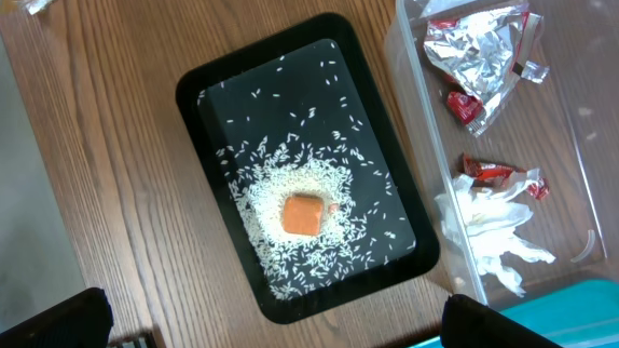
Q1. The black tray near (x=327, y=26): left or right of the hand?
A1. right

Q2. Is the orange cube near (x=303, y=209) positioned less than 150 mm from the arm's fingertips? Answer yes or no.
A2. no

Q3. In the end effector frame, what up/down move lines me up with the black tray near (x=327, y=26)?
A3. up 59 mm

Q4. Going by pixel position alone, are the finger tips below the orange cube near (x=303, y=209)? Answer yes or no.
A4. yes

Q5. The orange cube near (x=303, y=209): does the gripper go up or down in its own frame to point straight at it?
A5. down

